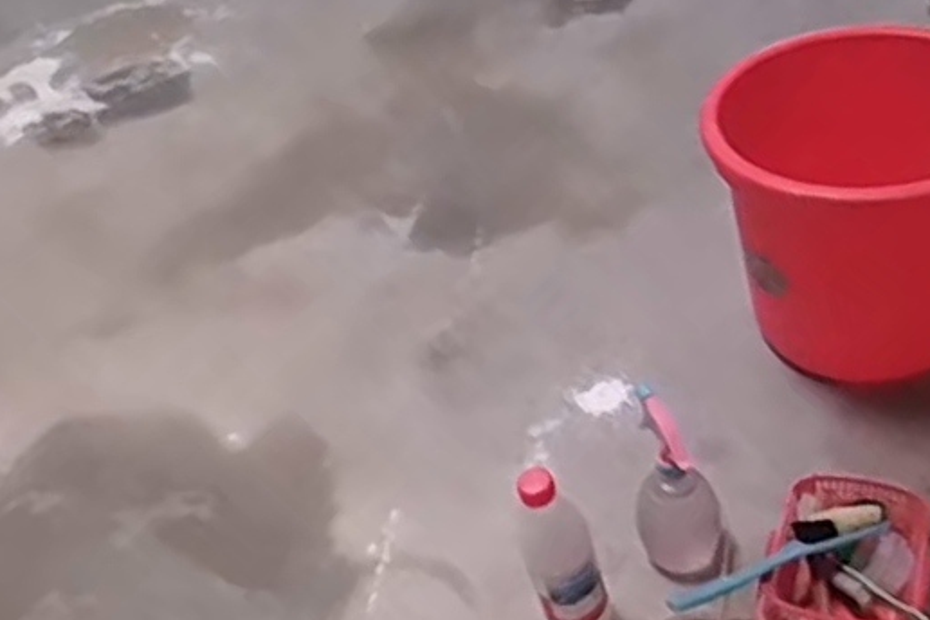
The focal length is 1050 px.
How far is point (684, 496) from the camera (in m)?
0.99
